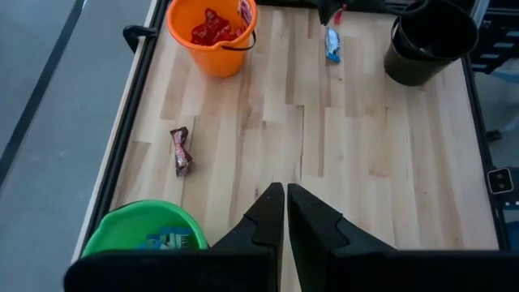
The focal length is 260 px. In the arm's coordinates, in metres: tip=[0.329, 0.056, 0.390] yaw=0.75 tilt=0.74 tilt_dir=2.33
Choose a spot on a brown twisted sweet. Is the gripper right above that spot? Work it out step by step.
Brown twisted sweet: at (180, 152)
Going straight down, the gripper lands at: (271, 243)
Gap right in the image ≈ -0.172 m
Gap up in the image ≈ 0.164 m
Image right, in the arm's axes = (cos(yaw), sin(yaw)) = (cos(0.75), sin(0.75)) = (0.732, 0.682)
Image up, in the arm's axes = (-sin(yaw), cos(yaw)) = (-0.682, 0.732)
Move = gap right × image right + gap up × image up = -0.172 × (0.732, 0.682) + 0.164 × (-0.682, 0.732) = (-0.238, 0.003) m
Goal = tip + move = (0.329, 0.056) + (-0.238, 0.003) = (0.091, 0.059) m
Distance to move = √((-0.238)² + 0.003²) = 0.238 m
Lined up (within 0.02 m)? 0.238 ≥ 0.02, so no
